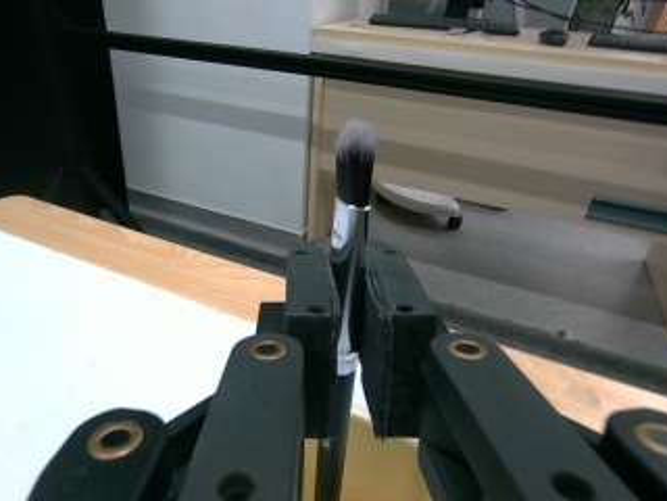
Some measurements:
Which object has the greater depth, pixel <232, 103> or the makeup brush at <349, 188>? Pixel <232, 103>.
